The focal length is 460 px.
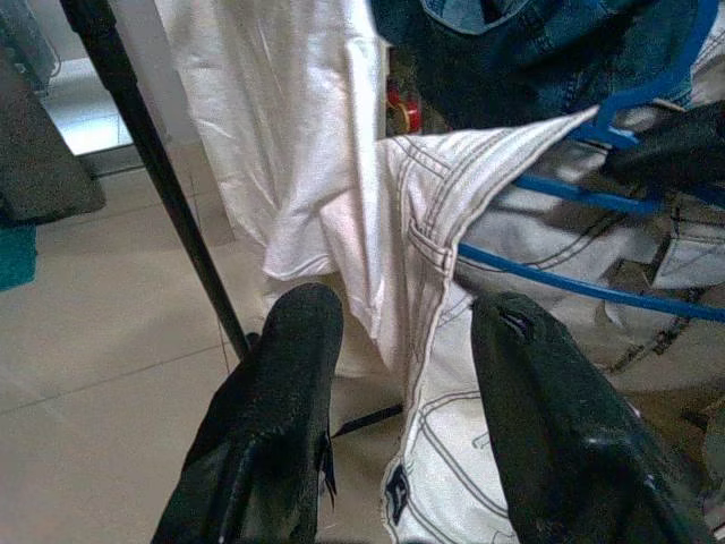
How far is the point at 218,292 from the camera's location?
567 millimetres

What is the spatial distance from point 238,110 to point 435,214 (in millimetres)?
318

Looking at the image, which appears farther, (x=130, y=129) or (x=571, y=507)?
(x=130, y=129)

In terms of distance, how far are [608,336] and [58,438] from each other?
0.929m

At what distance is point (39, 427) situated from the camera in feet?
2.767

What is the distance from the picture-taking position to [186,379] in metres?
0.886

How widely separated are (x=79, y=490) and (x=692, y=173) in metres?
0.954

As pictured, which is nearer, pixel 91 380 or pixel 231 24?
pixel 231 24

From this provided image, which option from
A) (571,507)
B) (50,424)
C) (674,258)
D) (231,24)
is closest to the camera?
(571,507)

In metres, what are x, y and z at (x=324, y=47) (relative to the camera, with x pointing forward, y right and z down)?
(0.322, -0.029, -0.160)

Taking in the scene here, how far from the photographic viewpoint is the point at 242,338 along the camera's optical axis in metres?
0.642

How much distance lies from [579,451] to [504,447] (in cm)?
2.4

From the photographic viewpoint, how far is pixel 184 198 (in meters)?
0.463

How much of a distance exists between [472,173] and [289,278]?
25.4 cm

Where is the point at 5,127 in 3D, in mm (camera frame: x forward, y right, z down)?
(926, -729, -299)

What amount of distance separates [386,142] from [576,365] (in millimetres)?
240

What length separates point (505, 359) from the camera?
8.0 centimetres

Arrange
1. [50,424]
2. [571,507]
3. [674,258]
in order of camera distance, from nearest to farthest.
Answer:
[571,507], [674,258], [50,424]

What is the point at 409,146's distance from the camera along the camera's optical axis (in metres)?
0.262

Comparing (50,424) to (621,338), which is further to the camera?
(50,424)

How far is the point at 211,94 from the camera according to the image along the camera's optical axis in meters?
0.457

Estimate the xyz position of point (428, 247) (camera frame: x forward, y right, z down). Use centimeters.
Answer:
(23.5, 3.2, -1.4)

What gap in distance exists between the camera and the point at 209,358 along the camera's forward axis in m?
0.911
